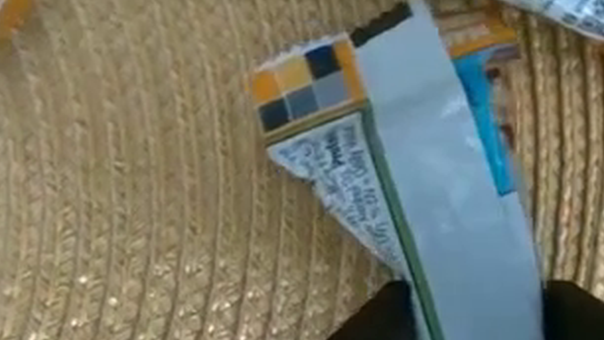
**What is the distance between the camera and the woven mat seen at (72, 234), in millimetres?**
Around 109 mm.

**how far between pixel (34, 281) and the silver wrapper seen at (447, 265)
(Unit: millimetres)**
Around 65 mm.

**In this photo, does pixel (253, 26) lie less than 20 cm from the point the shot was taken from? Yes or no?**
Yes.

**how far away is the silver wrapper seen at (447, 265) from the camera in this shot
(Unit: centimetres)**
Around 9.2 cm.

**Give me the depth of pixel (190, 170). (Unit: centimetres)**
Around 10.8 cm.

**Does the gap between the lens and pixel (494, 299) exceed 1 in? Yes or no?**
Yes.

